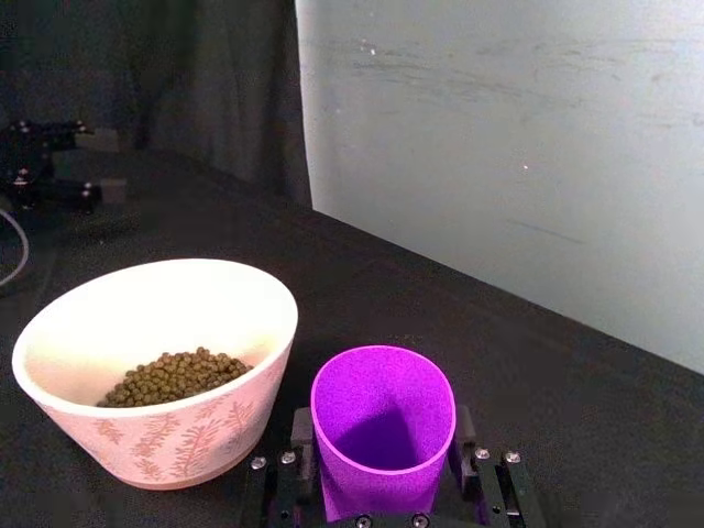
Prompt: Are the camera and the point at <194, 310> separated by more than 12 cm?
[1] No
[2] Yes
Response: [2] Yes

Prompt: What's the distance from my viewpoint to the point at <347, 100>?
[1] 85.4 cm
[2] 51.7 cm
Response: [1] 85.4 cm

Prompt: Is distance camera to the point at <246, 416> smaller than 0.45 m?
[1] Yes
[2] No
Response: [1] Yes

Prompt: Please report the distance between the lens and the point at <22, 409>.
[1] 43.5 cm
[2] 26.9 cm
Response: [2] 26.9 cm

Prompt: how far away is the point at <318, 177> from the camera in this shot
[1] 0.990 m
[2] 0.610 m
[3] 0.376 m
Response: [1] 0.990 m

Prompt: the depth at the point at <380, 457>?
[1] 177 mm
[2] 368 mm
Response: [1] 177 mm

